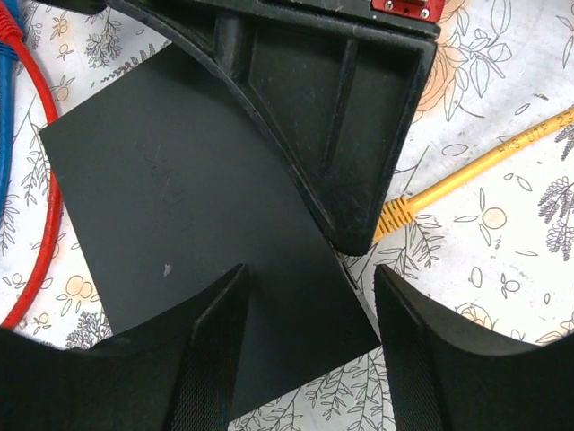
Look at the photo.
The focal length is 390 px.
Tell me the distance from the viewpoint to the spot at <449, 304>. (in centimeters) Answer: roughly 15 centimeters
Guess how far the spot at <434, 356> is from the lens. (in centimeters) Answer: roughly 7 centimeters
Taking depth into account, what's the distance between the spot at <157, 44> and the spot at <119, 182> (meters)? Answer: roughly 0.09 meters
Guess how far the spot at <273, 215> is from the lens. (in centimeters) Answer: roughly 16 centimeters
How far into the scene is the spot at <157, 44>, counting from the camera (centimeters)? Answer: roughly 21 centimeters
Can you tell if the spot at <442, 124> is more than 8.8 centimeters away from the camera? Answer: yes
